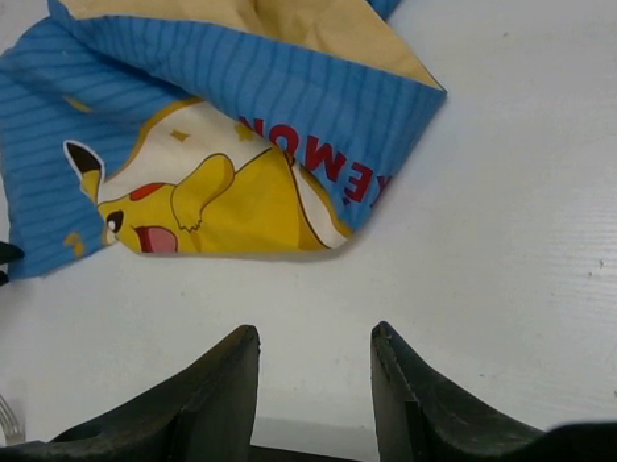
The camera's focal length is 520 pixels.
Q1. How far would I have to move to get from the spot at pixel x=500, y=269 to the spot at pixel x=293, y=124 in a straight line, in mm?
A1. 134

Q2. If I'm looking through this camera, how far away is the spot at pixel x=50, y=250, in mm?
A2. 456

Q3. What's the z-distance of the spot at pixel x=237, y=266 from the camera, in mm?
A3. 348

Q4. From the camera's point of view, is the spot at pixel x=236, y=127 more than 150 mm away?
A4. yes

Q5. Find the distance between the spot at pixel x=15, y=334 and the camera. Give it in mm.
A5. 466

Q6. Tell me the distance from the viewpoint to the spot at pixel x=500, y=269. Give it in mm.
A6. 255

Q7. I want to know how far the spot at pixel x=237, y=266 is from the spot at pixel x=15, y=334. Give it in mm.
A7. 254

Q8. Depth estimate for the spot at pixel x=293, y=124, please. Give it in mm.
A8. 290

